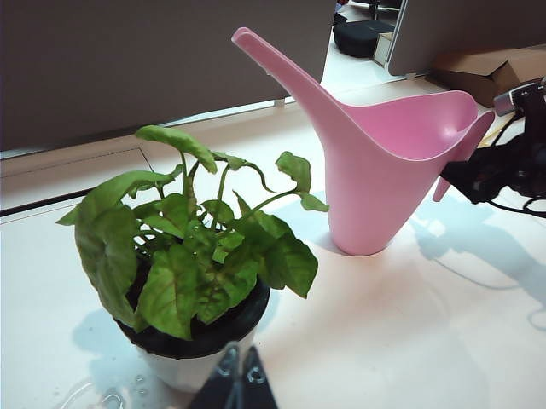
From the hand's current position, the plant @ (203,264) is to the left.
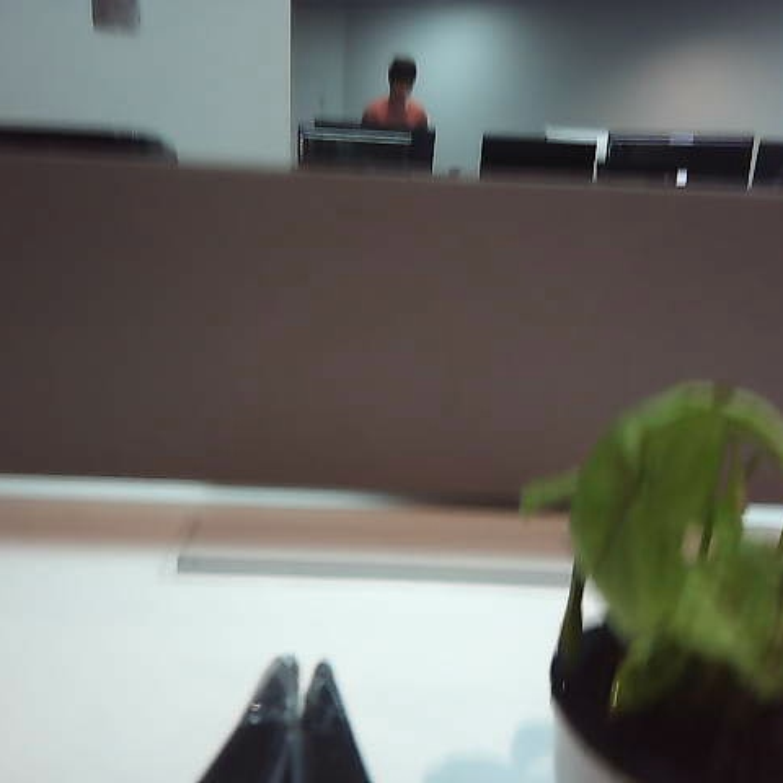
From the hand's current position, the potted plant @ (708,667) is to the right.
